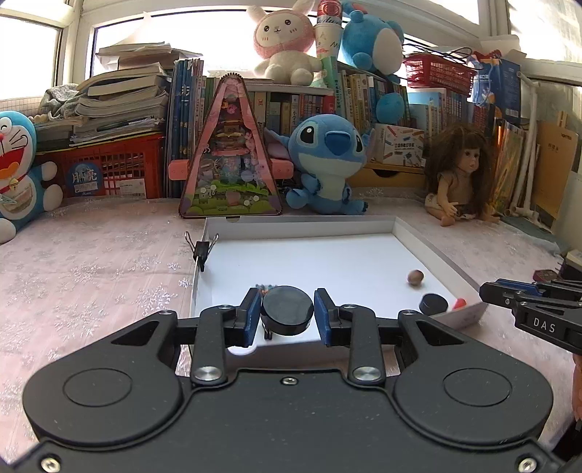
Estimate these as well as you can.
Question: Depth to the black puck at pixel [287, 310], please. Tell me briefly.
Answer: It's roughly 14.3 cm from the lens.

Question: What's the camera depth reading for the point at [505, 103]? Tell me briefly.
Answer: I'd say 57.5 cm.

Question: what is distance of the point at [371, 235] to the camera
Tell me briefly.
Answer: It's 42.2 cm away.

Question: Give me the depth of the point at [458, 75]. Tell me briefly.
Answer: Looks like 57.5 cm.

